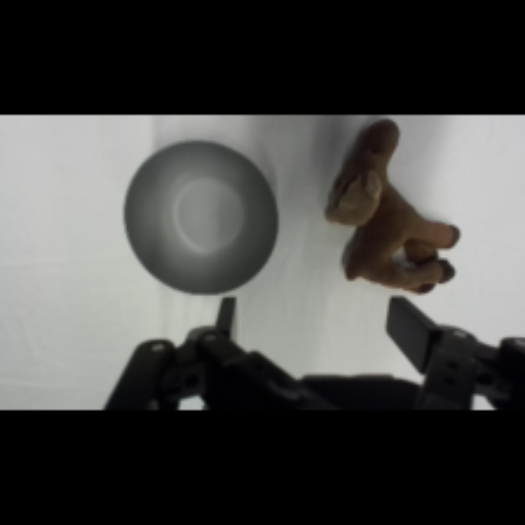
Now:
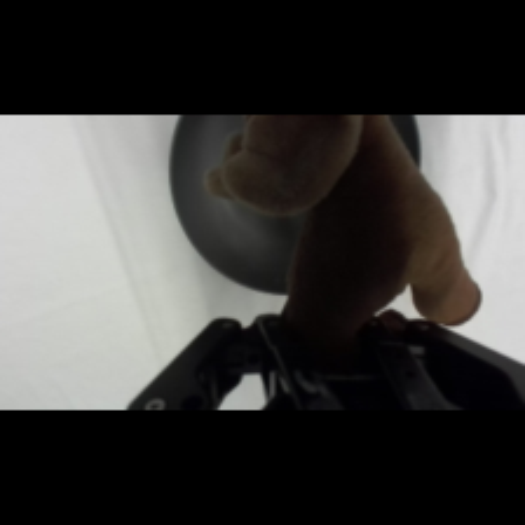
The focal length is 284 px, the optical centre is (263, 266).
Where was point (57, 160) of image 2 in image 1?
[64, 167]
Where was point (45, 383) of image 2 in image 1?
[11, 316]
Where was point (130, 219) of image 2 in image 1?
[104, 216]
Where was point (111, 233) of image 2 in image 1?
[88, 222]
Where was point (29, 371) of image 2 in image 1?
[1, 304]
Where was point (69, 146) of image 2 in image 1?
[75, 160]
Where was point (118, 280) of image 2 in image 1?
[85, 255]
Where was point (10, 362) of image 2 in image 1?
out of view
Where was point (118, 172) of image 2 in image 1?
[103, 184]
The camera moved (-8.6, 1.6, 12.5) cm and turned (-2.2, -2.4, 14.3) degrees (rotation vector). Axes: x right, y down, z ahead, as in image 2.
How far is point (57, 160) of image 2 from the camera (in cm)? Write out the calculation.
In image 1: (64, 167)
Lens distortion: small
With the camera's turn undone = (64, 167) rotated by (2.2, 2.4, -14.3) degrees = (60, 208)
Shift in y = 208 - 160 = 48 px
Pixels from centre = 208 - 266 = -58 px
Depth = (focal length · move down - pixels from centre · move ahead) / shift = (284 · 1.6 - (-58) · 12.5) / 48 = (454.4 - (-725)) / 48 = 1179.4 / 48 = 24.6 cm
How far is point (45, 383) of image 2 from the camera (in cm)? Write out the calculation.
In image 1: (11, 316)
Lens distortion: small
With the camera's turn undone = (11, 316) rotated by (2.2, 2.4, -14.3) degrees = (51, 360)
Shift in y = 360 - 383 = -23 px
Pixels from centre = 360 - 266 = 94 px
Depth = (focal length · move down - pixels from centre · move ahead) / shift = (284 · 1.6 - 94 · 12.5) / (-23) = (454.4 - 1175) / (-23) = -720.6 / (-23) = 31.3 cm
